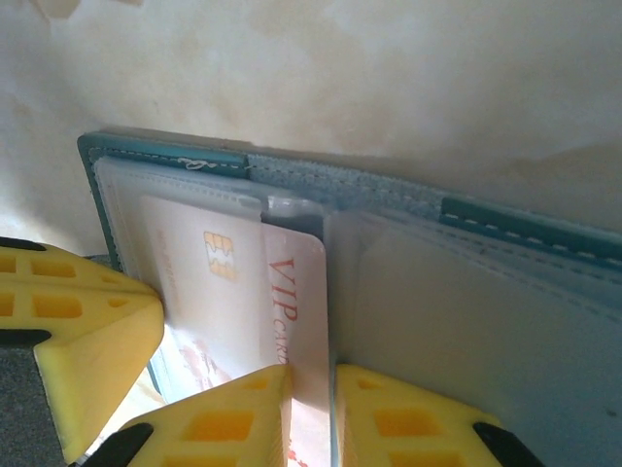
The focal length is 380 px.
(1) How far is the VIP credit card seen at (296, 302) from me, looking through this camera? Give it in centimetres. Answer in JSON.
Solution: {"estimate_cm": 8.5}
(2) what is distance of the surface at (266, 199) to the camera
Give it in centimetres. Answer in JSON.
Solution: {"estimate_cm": 7.8}
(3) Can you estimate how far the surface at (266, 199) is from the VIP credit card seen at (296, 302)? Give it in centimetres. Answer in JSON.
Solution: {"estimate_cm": 2.4}
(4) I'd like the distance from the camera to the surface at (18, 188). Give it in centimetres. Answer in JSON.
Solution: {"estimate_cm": 14.3}
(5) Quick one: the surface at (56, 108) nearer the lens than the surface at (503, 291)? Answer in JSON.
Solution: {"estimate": false}
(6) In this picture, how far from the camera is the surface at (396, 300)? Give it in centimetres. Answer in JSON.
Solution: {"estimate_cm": 7.5}
